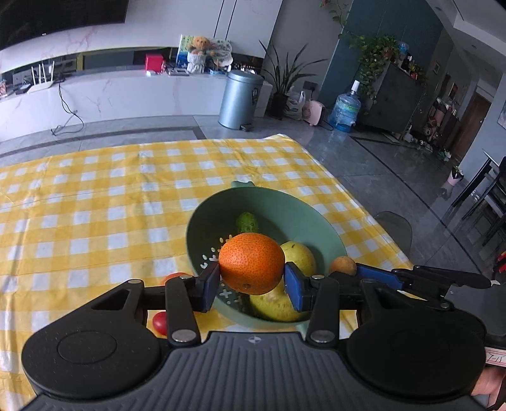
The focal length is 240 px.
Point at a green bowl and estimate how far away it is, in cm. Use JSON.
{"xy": [285, 218], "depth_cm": 34.7}
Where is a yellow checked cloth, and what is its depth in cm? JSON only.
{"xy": [87, 221], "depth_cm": 29.7}
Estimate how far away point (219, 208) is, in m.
0.303
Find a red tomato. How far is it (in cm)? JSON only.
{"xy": [160, 317], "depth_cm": 21.8}
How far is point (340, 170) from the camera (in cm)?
155.0
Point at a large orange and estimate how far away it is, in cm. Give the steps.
Pixel: (252, 260)
Edges: (218, 258), (283, 268)
Size in the image = sqrt((283 - 218)**2 + (268 - 258)**2) = 66 px
Real size ~ 4.1 cm
Depth = focal length * real size / size in the image = 240 * 4.1 / 66 = 14.9 cm
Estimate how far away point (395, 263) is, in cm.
40.1
